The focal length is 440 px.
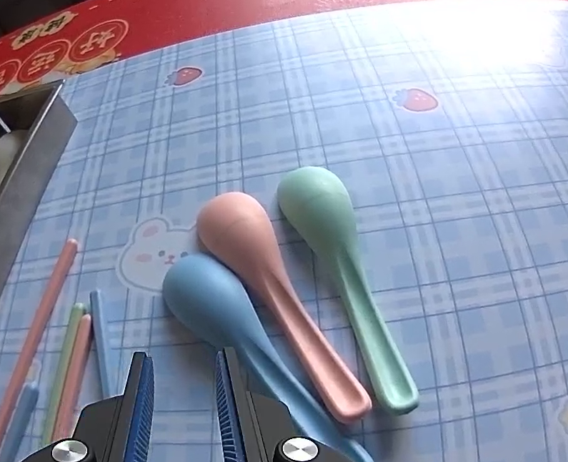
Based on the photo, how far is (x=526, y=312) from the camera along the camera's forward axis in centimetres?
19.3

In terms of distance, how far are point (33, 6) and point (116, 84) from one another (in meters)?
1.01

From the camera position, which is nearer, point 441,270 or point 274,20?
point 441,270

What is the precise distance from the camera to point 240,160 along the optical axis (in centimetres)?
27.4

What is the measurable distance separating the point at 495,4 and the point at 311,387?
37.2 cm

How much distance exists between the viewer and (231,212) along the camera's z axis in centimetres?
22.9

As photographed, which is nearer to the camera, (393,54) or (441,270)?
(441,270)

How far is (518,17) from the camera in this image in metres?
0.33

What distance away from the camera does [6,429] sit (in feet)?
0.62

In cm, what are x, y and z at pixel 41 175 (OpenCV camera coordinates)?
(-17.5, -4.4, 28.6)

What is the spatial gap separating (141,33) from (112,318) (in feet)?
1.02

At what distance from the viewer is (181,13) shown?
1.348 ft

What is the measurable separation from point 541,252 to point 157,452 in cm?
21.9

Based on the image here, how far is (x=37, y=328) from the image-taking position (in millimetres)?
222

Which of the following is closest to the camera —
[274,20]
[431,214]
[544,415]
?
[544,415]

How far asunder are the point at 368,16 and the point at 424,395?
305 millimetres

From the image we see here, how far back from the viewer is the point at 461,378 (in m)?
0.18

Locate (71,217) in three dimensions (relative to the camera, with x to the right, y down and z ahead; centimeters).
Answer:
(-14.2, -1.1, 27.3)

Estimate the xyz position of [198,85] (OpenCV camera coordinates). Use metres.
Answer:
(-0.062, -0.114, 0.328)

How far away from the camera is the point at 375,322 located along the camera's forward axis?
19.7cm

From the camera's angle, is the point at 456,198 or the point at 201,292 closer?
the point at 201,292

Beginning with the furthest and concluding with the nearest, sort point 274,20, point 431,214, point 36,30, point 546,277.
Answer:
point 36,30 → point 274,20 → point 431,214 → point 546,277

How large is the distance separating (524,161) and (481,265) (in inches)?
3.22
